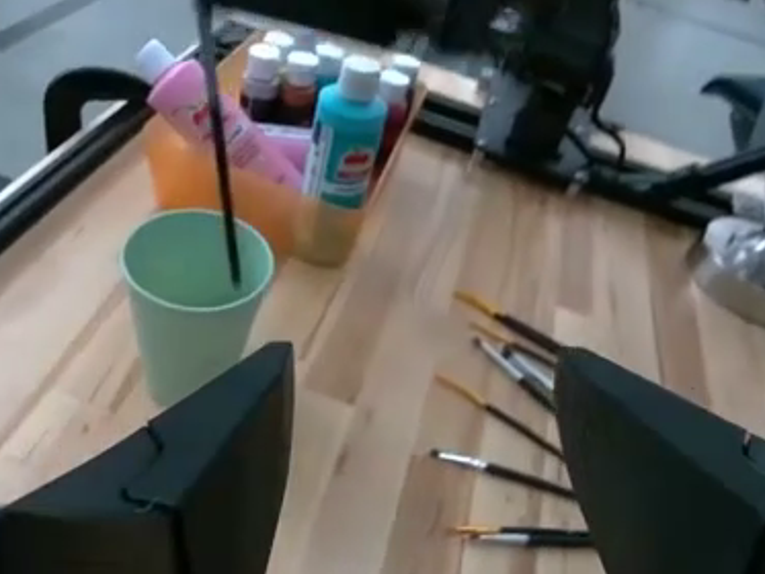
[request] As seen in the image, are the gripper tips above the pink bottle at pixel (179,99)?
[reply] no
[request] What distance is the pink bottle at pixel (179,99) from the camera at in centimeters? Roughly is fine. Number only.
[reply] 50
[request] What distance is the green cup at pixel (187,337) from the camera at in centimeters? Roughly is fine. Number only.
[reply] 35
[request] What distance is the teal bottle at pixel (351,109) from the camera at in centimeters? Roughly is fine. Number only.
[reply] 46
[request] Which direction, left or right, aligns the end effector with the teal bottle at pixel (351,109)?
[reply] left
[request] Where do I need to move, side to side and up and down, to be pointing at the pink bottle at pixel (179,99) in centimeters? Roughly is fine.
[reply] 15 to the left, then 1 up
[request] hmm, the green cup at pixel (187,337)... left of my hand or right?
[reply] left
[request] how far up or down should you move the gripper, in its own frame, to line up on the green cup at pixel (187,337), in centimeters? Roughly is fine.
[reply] 10 down
